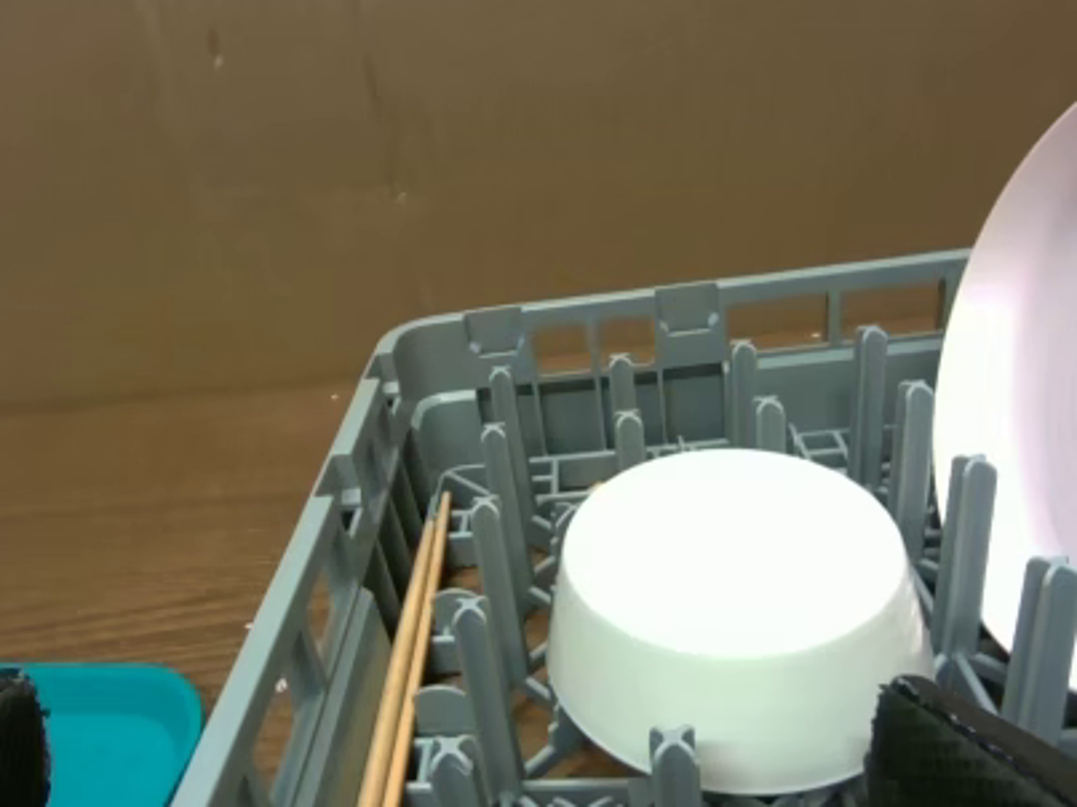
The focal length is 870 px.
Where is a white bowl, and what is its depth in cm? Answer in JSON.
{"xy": [738, 623], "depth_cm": 22.6}
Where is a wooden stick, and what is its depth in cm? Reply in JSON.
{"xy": [423, 637], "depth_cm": 35.1}
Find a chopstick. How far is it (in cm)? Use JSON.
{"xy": [423, 575], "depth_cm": 38.3}
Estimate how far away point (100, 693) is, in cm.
37.1
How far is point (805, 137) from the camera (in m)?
0.543
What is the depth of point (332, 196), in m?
0.600
